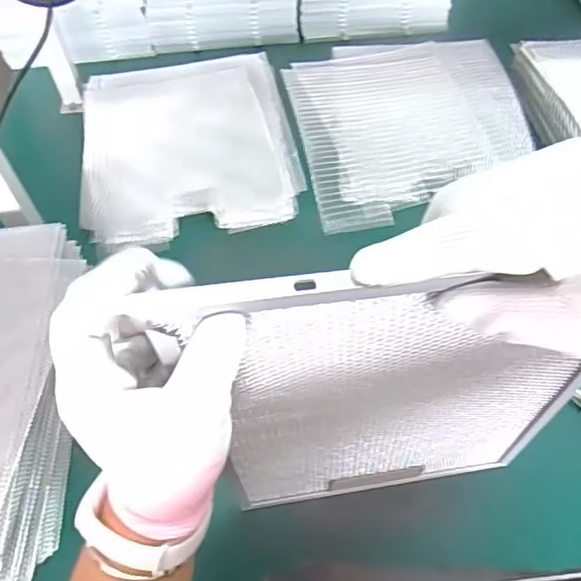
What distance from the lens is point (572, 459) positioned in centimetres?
55.4

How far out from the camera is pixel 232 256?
0.716 metres

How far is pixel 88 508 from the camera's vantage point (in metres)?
0.287

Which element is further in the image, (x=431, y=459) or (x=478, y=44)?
(x=478, y=44)

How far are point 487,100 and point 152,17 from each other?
0.554 metres

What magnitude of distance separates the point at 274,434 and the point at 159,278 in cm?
18.0

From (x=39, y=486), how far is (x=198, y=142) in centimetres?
47.0

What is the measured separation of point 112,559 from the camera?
0.280 metres

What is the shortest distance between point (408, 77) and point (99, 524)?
73.9 cm

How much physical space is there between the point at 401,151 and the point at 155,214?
1.087ft

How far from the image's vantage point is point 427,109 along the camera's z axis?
0.763 meters

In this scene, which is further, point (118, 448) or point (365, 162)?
point (365, 162)

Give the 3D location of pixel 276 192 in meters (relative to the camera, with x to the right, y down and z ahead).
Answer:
(-0.018, -0.128, 0.703)

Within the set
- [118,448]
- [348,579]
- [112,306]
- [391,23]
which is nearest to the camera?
[112,306]

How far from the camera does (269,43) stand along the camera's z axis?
0.938 metres

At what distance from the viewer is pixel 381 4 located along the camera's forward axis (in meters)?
0.907

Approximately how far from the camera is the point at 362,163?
0.712 meters

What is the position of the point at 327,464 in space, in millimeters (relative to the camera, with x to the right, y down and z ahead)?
(31, 147, 457)

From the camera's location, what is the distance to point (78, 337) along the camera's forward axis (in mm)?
223

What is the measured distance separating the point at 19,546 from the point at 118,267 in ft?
1.105

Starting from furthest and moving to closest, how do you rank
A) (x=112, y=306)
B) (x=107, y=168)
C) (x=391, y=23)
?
(x=391, y=23) → (x=107, y=168) → (x=112, y=306)

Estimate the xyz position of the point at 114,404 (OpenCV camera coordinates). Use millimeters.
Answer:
(-78, 50, 239)

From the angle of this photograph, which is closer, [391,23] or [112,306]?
[112,306]
